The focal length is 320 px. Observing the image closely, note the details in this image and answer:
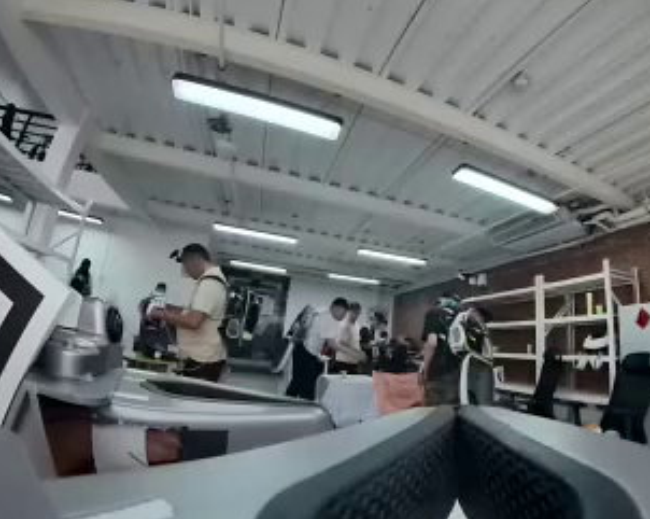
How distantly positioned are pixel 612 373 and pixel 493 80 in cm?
270.5

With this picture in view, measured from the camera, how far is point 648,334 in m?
1.760

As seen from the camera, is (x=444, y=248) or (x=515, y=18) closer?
(x=515, y=18)

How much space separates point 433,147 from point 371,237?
279.6 cm

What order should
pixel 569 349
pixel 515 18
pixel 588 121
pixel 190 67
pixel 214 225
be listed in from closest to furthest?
1. pixel 515 18
2. pixel 588 121
3. pixel 190 67
4. pixel 569 349
5. pixel 214 225

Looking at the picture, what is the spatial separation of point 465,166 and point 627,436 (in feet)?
7.621

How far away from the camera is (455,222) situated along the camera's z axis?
160.96 inches

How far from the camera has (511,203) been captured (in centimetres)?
336.5

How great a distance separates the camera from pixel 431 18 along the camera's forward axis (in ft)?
4.893

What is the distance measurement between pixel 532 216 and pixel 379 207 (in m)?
1.899

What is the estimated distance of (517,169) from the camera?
263.4 centimetres

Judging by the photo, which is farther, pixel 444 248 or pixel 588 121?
pixel 444 248

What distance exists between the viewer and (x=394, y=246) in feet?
17.942

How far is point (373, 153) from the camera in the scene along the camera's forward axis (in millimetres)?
3009

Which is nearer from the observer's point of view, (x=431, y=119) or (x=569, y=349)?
(x=431, y=119)

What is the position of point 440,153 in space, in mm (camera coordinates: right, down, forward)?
(1002, -978, 2759)

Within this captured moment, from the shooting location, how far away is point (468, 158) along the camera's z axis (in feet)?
8.876

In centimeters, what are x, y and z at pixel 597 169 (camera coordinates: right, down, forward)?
(248.7, -88.1, 224.6)

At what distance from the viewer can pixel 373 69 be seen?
6.592 feet

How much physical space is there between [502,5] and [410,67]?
28.92 inches

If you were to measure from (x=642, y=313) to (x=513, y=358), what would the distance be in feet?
6.930

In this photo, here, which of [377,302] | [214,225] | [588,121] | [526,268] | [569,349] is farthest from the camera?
[377,302]

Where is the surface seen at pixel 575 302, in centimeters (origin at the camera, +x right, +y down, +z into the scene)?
(295.2, 58.2, 310.8)
